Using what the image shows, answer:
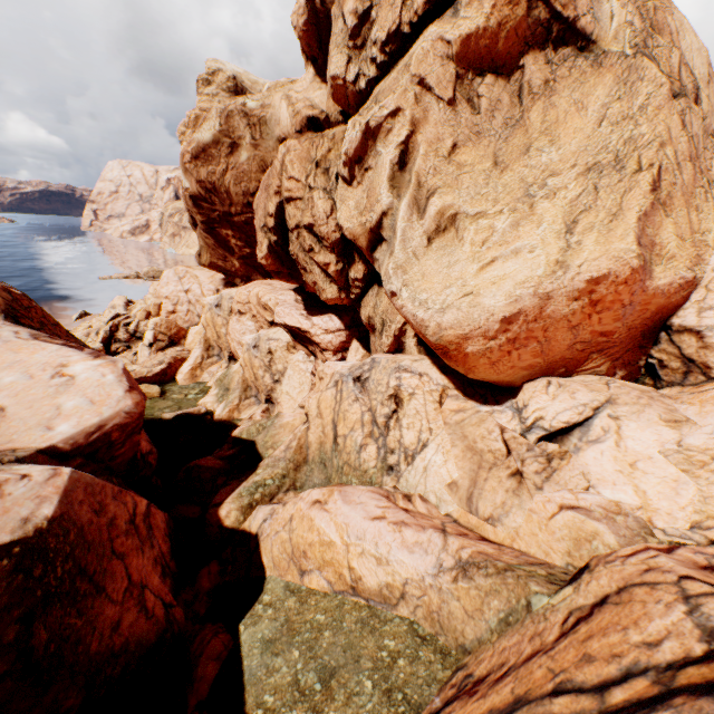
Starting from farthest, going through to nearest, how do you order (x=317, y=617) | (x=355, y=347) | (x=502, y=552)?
(x=355, y=347), (x=317, y=617), (x=502, y=552)

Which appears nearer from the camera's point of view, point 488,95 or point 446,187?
point 446,187

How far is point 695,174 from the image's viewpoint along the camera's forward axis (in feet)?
47.4

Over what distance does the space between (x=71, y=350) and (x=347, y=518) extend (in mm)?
12525

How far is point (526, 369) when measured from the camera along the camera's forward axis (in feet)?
46.6

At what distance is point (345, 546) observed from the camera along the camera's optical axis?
11344mm

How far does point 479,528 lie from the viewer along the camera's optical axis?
1191cm

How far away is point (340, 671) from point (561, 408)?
1075 centimetres

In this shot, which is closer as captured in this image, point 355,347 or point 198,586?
point 198,586

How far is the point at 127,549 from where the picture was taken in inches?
394

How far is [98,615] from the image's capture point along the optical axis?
28.1 feet

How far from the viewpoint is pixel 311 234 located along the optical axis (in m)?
18.6

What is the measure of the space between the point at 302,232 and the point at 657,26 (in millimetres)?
18607

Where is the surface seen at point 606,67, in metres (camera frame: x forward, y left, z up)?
(15.26, -10.66, 12.37)

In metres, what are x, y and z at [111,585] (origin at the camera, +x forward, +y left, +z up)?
(9.02, 6.22, -5.77)

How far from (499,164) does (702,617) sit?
49.4 ft

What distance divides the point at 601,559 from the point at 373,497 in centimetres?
760

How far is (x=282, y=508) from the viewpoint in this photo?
13.9m

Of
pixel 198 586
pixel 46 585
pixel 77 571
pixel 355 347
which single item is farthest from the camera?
pixel 355 347

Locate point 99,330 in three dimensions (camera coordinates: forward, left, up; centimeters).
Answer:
(4319, 3111, 317)

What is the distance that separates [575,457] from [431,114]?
14.5 m

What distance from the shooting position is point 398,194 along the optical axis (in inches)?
571

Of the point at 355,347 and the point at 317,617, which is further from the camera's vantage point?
the point at 355,347
